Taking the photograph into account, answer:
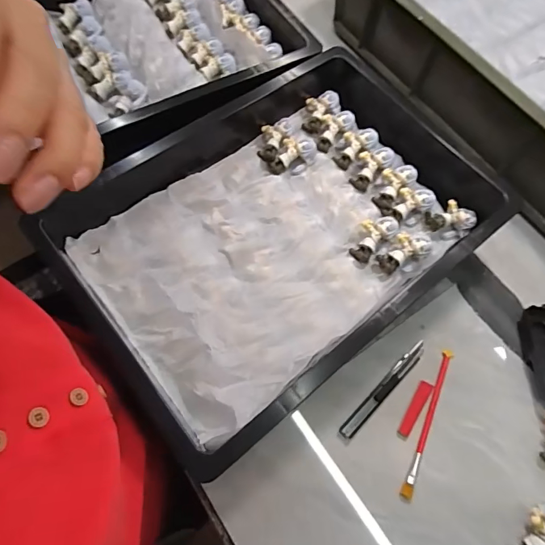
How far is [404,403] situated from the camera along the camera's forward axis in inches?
17.97

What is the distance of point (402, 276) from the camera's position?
0.480 meters

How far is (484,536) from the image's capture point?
1.365 ft

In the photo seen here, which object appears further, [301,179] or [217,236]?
[301,179]

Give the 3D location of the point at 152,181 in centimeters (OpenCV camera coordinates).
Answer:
(-14.1, -10.6, 49.7)

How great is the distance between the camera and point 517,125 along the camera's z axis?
0.522 m

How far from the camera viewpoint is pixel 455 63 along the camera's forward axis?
560 mm

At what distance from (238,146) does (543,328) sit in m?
0.437

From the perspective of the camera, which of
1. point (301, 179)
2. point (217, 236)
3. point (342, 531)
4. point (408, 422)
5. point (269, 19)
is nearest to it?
point (342, 531)

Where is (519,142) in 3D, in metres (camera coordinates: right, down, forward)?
(0.310, -0.163, 0.531)

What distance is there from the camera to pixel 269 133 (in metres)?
0.554

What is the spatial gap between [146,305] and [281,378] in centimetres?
16.1

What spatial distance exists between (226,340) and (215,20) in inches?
20.44

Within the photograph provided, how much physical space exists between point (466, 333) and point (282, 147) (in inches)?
12.70

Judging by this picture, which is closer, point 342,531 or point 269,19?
point 342,531

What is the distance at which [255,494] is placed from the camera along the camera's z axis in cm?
41.4

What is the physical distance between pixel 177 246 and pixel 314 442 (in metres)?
0.256

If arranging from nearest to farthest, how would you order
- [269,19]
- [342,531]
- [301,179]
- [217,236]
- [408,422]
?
[342,531]
[408,422]
[217,236]
[301,179]
[269,19]

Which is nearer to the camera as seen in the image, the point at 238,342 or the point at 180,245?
the point at 238,342

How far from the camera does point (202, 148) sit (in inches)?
21.57

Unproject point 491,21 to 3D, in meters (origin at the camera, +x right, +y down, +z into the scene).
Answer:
(0.363, -0.416, 0.702)

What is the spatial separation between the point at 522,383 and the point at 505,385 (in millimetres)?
20

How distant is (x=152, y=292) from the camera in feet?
1.476
